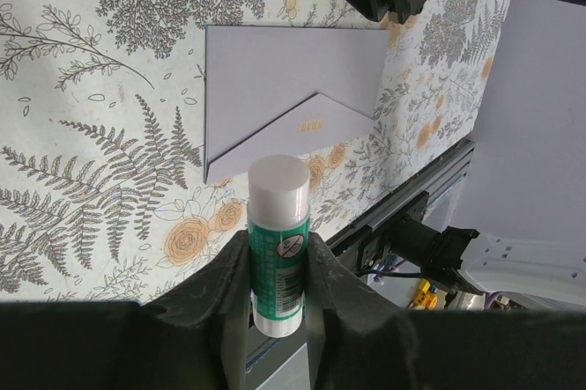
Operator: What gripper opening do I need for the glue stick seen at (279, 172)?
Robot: 0.018m
